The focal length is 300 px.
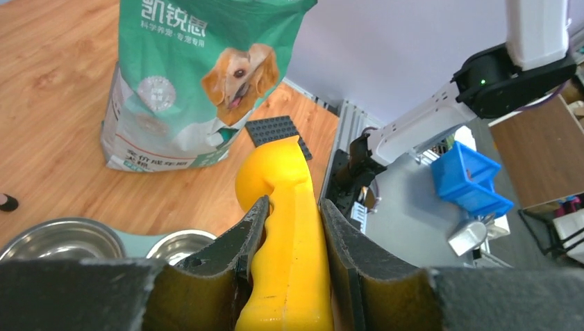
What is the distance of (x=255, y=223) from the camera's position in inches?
4.26

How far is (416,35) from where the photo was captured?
0.736m

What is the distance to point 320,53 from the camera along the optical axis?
841 mm

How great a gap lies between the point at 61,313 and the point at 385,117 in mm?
981

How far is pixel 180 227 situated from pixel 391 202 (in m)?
0.539

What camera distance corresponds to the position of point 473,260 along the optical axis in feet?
2.765

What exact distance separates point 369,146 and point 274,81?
0.276 meters

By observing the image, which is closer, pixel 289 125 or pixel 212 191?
pixel 212 191

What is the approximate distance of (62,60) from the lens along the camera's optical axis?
55.6cm

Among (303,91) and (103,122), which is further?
(303,91)

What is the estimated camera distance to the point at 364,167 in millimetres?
625

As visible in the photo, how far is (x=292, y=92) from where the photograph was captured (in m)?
0.827

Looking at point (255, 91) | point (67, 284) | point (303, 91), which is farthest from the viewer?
point (303, 91)

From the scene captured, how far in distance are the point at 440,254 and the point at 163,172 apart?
70.8 centimetres

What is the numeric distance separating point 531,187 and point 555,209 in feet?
1.146

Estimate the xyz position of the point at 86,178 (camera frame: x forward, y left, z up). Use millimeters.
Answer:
(476, 325, -20)

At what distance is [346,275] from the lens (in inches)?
2.93

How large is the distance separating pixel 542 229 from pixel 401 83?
3.243 metres

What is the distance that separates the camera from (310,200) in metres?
0.135

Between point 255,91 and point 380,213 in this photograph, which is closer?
point 255,91

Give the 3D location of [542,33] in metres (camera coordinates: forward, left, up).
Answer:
(0.370, -0.316, 0.167)

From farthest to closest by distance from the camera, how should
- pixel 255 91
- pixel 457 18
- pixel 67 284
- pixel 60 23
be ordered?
pixel 457 18
pixel 60 23
pixel 255 91
pixel 67 284

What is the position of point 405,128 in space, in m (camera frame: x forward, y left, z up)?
(0.545, -0.207, 0.067)
